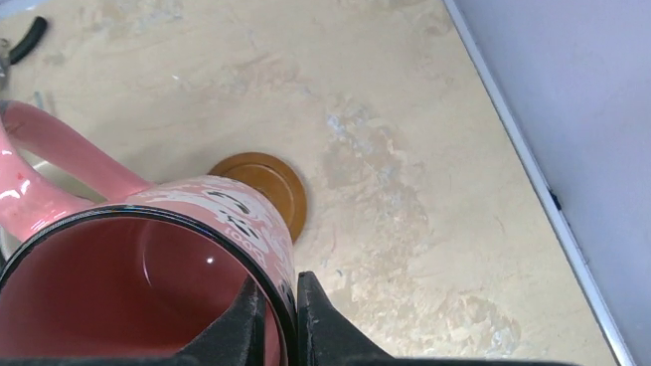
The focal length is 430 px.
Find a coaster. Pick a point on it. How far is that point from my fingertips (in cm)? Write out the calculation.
Where the fingertips would meet: at (282, 279), depth ≈ 15.0 cm
Coaster: at (259, 170), depth ≈ 42.6 cm
Forward = object depth - fingertip depth = 42.6 - 15.0 = 27.6 cm
Right of the fingertips ≈ -2.5 cm
Down from the fingertips ≈ -7.9 cm
Straight-line distance = √(forward² + right² + down²) = √(27.6² + (-2.5)² + (-7.9)²) = 28.8 cm
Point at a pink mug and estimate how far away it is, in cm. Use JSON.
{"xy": [128, 268], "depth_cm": 16.9}
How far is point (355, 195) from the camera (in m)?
0.429
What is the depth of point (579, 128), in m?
0.377
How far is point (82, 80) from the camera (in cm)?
45.7
